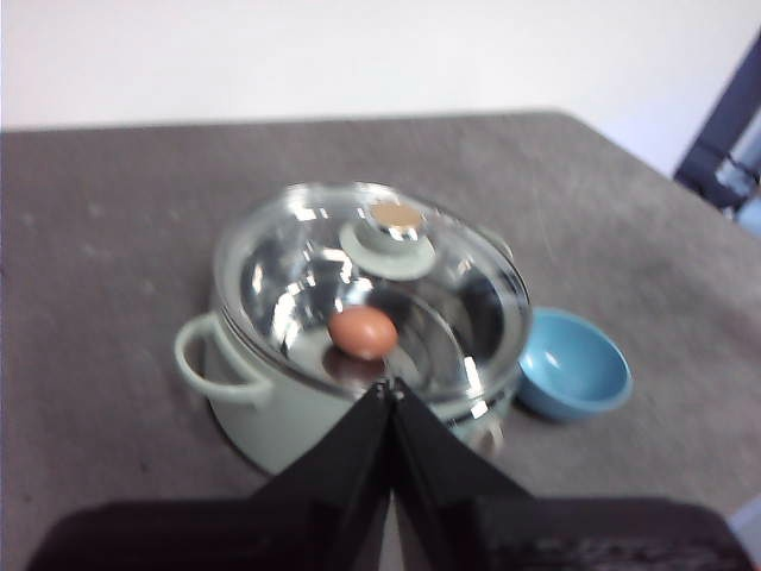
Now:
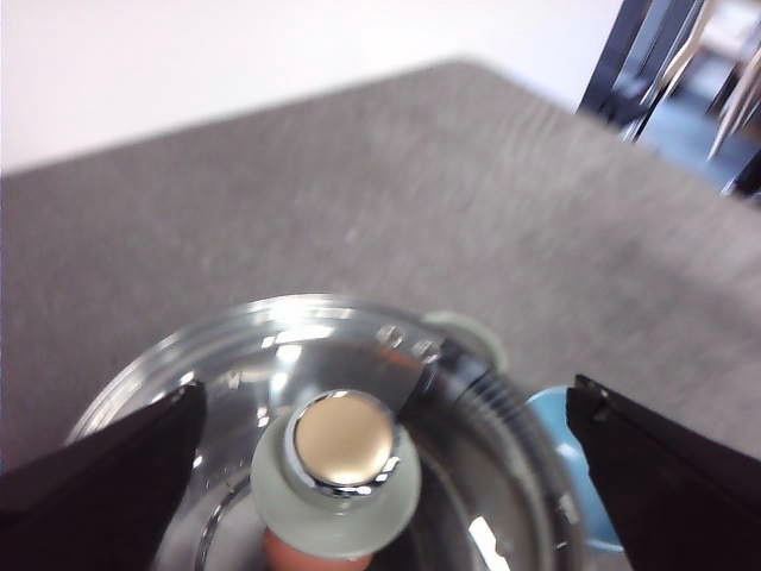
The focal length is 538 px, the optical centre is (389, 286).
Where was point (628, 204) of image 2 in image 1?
[670, 235]
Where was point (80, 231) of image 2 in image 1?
[240, 165]
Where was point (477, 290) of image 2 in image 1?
[518, 262]
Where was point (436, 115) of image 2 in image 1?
[520, 145]
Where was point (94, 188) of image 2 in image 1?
[254, 142]
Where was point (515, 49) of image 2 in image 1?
[607, 114]
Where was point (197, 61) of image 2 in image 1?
[344, 69]
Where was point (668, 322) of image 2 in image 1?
[677, 319]
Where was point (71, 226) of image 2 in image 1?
[235, 161]
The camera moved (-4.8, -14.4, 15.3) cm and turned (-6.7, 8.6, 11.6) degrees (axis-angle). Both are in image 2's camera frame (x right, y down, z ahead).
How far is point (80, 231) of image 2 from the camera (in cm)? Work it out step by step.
In image 1: (240, 165)
Lens distortion: small
Without the rotation = (240, 165) rotated by (6.7, -8.6, -11.6) degrees = (112, 132)
Parallax in y = 132 - 231 = -99 px
Pixels from centre = 132 - 286 = -154 px
Depth = (focal length * move down - pixels from centre * move ahead) / parallax = (538 * (-14.4) - (-154) * 15.3) / (-99) = (-7747.2 - (-2356.2)) / (-99) = -5391 / (-99) = 54.5 cm
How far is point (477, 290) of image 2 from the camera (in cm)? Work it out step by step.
In image 1: (518, 262)
Lens distortion: small
Without the rotation = (518, 262) rotated by (6.7, -8.6, -11.6) degrees = (423, 183)
Parallax in y = 183 - 290 = -107 px
Pixels from centre = 183 - 286 = -103 px
Depth = (focal length * move down - pixels from centre * move ahead) / parallax = (538 * (-14.4) - (-103) * 15.3) / (-107) = (-7747.2 - (-1575.9)) / (-107) = -6171.3 / (-107) = 57.7 cm
